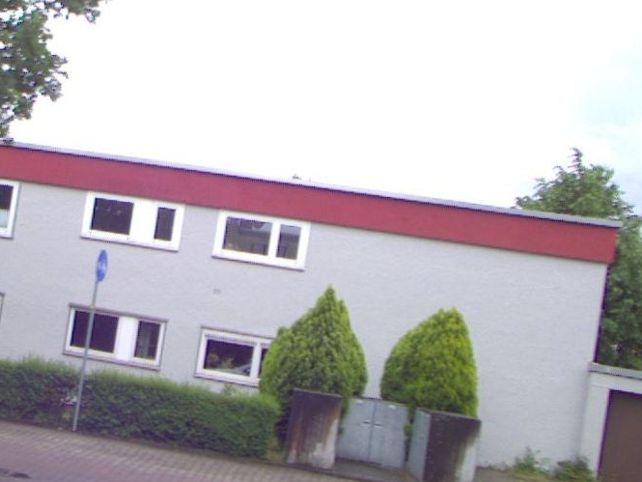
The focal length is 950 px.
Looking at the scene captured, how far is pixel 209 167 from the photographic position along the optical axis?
867 inches

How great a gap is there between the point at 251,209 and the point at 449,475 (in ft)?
25.7

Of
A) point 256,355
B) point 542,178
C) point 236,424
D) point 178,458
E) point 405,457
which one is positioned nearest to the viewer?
point 178,458

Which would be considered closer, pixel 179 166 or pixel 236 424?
pixel 236 424

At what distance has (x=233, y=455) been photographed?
16715mm

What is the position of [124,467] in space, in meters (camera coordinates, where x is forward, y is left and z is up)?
(13.69, 2.88, -3.21)

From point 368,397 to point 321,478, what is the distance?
5500 millimetres

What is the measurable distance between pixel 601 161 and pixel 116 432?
809 inches

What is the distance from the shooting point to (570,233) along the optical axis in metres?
22.2

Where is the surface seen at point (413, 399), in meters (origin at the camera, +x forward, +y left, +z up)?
(19.09, -1.72, -2.96)

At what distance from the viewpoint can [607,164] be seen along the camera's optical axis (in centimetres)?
3248

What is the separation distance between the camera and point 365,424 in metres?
19.1

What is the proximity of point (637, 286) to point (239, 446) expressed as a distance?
647 inches

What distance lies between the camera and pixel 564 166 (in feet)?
106

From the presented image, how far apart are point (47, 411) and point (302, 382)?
4.93m

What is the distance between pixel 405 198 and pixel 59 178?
26.0ft

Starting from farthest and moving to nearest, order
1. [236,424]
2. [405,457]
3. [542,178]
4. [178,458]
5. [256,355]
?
[542,178], [256,355], [405,457], [236,424], [178,458]

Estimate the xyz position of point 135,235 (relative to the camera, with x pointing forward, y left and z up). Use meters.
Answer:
(21.95, 4.31, 0.16)

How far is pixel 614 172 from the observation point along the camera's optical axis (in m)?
32.3

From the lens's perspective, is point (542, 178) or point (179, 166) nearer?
point (179, 166)

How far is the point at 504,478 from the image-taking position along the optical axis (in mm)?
20044

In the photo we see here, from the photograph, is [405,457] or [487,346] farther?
[487,346]

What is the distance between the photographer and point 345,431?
1902 cm
